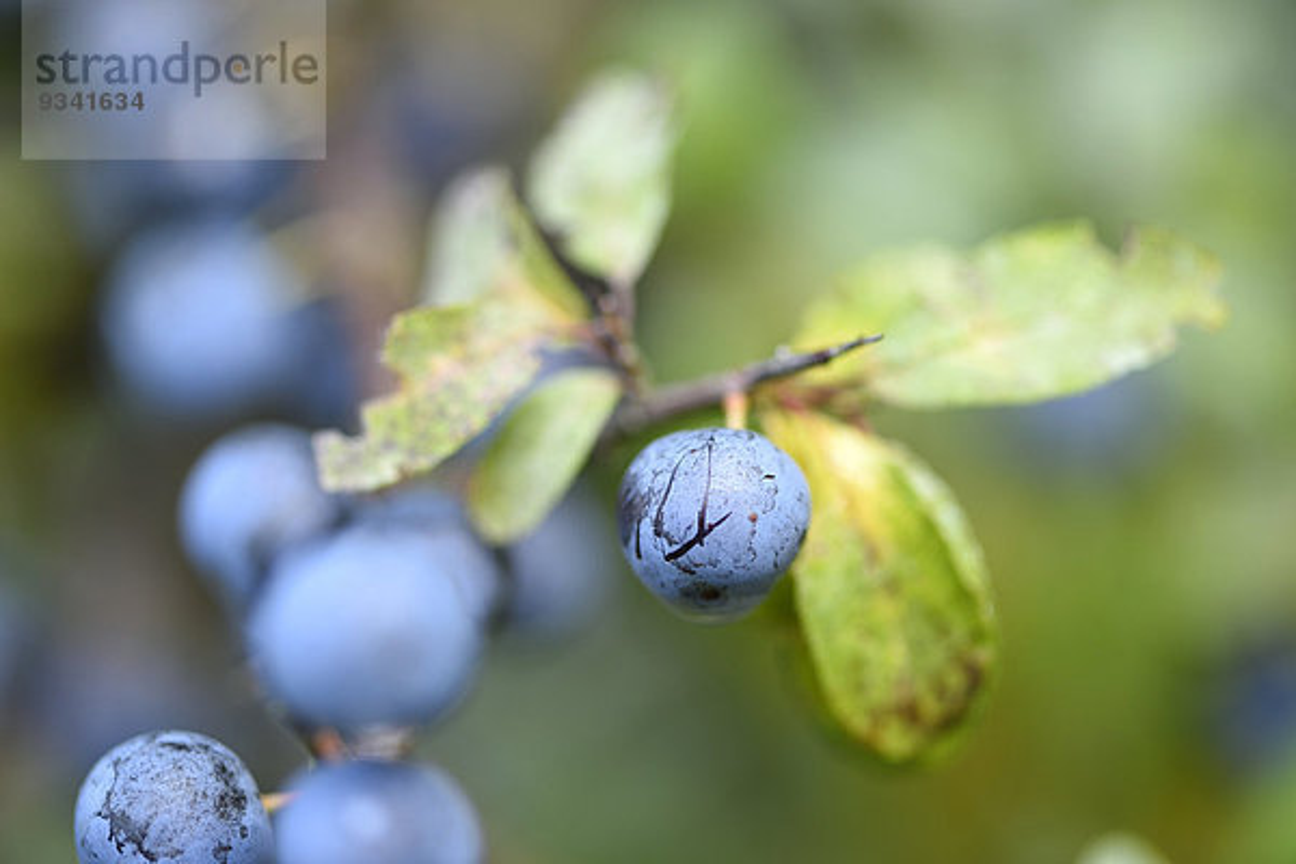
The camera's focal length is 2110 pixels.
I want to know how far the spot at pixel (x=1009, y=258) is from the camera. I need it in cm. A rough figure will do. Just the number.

15

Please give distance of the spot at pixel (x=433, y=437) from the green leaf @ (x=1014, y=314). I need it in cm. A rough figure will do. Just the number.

4

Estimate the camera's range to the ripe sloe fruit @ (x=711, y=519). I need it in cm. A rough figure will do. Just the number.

12

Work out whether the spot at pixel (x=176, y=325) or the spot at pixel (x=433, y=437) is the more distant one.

spot at pixel (x=176, y=325)

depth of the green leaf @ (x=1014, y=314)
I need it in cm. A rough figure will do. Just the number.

15

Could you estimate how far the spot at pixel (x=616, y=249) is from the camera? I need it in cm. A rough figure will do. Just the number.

16

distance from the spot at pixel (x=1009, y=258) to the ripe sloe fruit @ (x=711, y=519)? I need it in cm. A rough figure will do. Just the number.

4

